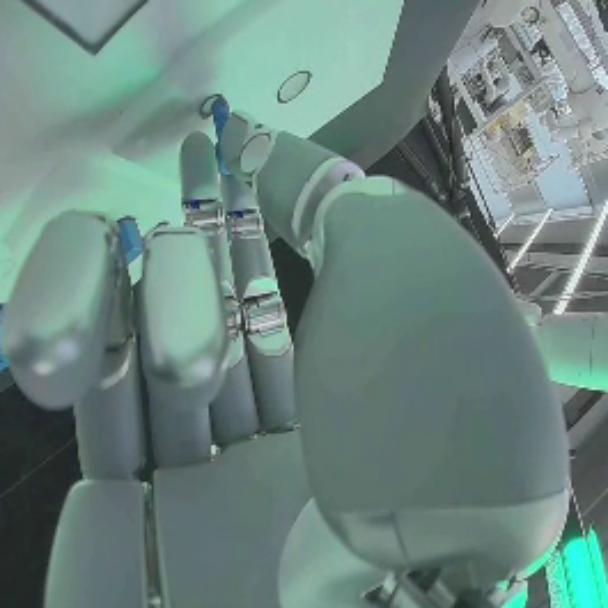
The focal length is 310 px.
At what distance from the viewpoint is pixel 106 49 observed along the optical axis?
69 mm

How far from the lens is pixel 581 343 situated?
1.150 ft

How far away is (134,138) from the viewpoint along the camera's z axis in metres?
0.112

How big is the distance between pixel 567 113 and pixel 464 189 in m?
2.846

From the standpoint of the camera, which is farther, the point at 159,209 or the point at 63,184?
the point at 159,209

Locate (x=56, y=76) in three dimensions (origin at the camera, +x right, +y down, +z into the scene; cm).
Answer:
(-7.5, -5.1, 6.4)

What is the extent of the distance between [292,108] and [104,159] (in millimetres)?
118

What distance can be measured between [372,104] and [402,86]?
0.050 m

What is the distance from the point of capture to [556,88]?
2.023 metres

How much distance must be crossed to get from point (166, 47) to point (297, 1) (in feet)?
0.181

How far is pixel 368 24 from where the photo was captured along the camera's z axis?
0.478 ft

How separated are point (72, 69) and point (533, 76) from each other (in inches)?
137.42

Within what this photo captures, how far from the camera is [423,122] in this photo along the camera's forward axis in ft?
2.131

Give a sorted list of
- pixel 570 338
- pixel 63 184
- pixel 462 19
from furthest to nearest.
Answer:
pixel 570 338
pixel 462 19
pixel 63 184

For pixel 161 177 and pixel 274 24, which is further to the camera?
pixel 161 177

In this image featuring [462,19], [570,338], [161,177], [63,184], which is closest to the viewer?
[63,184]

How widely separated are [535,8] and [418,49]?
282.3 centimetres

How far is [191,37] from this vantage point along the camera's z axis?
8.6 centimetres

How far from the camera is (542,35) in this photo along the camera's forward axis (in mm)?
1772

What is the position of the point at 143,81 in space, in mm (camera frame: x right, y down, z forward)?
(-58, -61, 90)

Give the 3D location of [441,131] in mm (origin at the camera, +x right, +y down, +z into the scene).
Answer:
(312, -304, 610)

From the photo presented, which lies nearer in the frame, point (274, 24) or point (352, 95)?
point (274, 24)

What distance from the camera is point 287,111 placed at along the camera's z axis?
180mm
